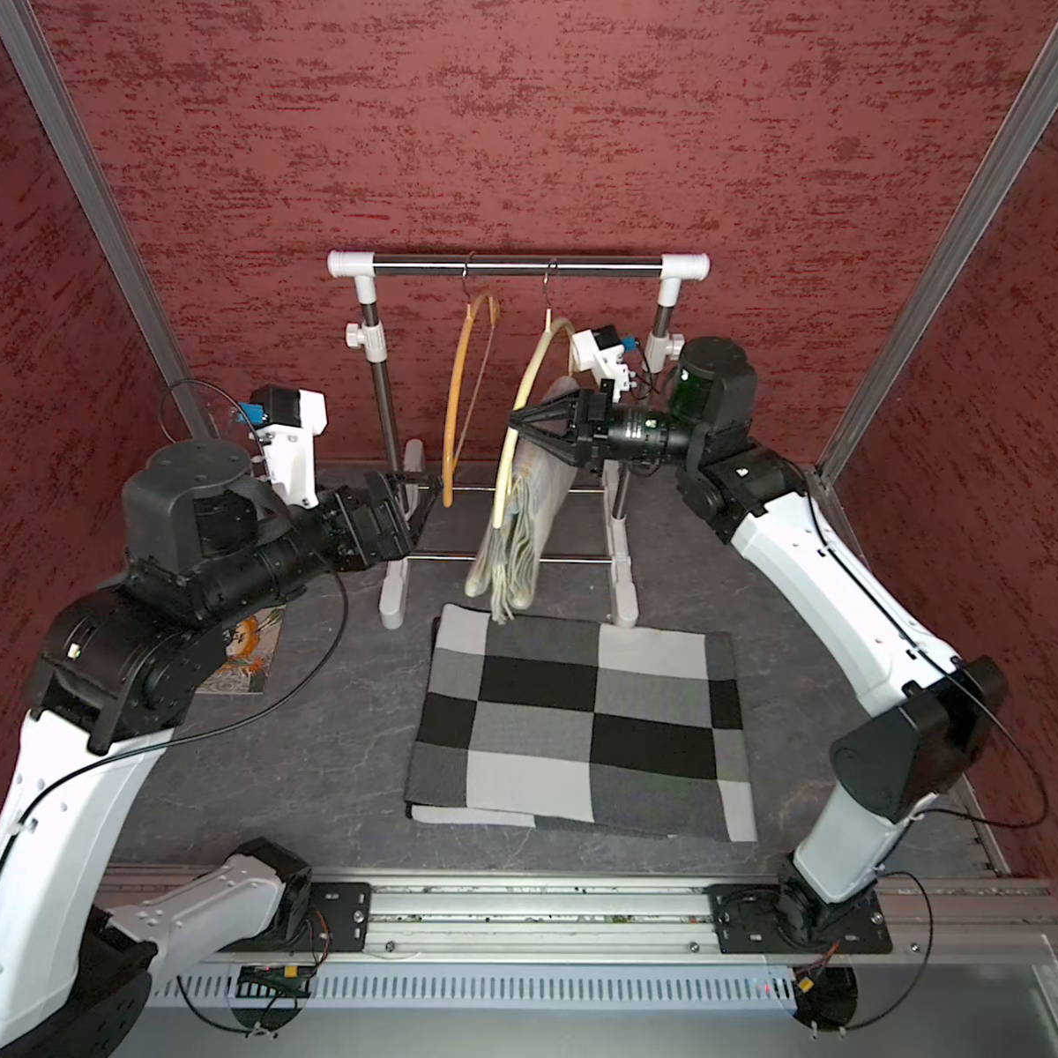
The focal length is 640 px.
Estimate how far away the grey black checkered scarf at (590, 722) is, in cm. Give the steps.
Edges: (582, 825), (597, 620)
Physical span: about 29.7 cm
Span in pixels = sqrt((597 - 582)^2 + (825 - 620)^2) = 206 px
Distance from the camera = focal length * physical span / span in pixels = 640 * 29.7 / 206 = 92.3 cm
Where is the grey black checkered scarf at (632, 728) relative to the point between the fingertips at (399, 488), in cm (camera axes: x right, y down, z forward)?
27.6, 31.9, 33.8
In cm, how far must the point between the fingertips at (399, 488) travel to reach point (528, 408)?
17.5
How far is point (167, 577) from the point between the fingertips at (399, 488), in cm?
22.3
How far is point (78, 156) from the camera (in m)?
0.818
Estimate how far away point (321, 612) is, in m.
1.031
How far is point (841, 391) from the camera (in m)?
1.132
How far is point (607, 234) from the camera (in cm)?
90.6
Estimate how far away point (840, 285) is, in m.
0.980
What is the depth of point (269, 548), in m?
0.437
